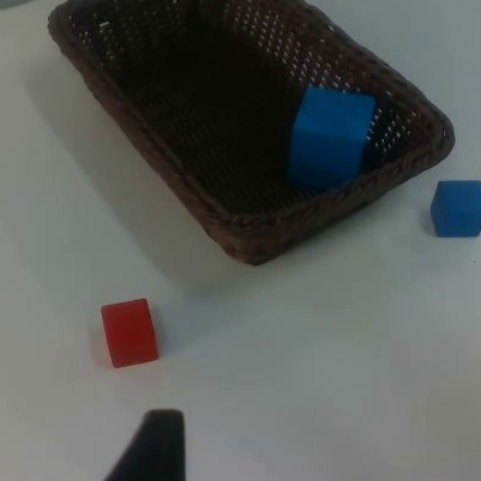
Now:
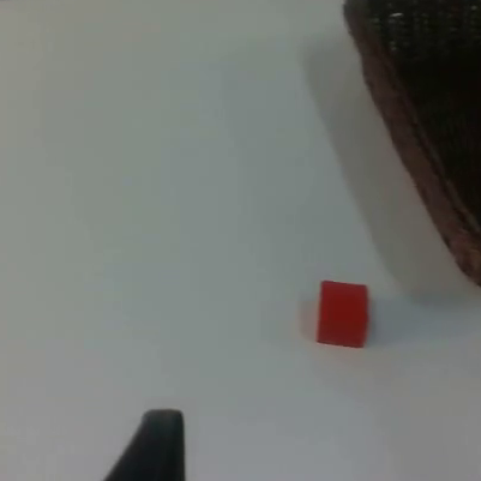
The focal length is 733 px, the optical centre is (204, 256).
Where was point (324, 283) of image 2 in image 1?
[104, 309]
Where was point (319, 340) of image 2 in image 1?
[115, 365]
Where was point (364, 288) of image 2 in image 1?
[143, 301]
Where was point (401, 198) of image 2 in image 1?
[158, 200]
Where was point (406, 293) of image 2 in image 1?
[185, 291]
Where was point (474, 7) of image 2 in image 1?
[174, 2]
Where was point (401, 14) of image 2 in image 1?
[108, 23]
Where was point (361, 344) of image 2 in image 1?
[157, 356]
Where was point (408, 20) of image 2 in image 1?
[117, 27]
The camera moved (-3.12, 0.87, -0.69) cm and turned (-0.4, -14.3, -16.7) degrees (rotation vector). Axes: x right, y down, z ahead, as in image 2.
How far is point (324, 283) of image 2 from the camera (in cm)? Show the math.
In image 1: (104, 309)
Lens distortion: small
With the camera's turn undone = (104, 309) rotated by (0.4, 14.3, 16.7) degrees = (275, 299)
Disparity in x = 275 - 324 = -49 px
Pixels from centre = 275 - 204 = 71 px
Depth = (focal length * move right - pixels from centre * move ahead) / disparity = (733 * (-3.12) - 71 * (-0.69)) / (-49) = (-2286.96 - (-48.99)) / (-49) = -2237.97 / (-49) = 45.7 cm
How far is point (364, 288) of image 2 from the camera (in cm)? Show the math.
In image 1: (143, 301)
Lens distortion: small
With the camera's turn undone = (143, 301) rotated by (0.4, 14.3, 16.7) degrees = (315, 303)
Disparity in x = 315 - 364 = -49 px
Pixels from centre = 315 - 204 = 111 px
Depth = (focal length * move right - pixels from centre * move ahead) / disparity = (733 * (-3.12) - 111 * (-0.69)) / (-49) = (-2286.96 - (-76.59)) / (-49) = -2210.37 / (-49) = 45.1 cm
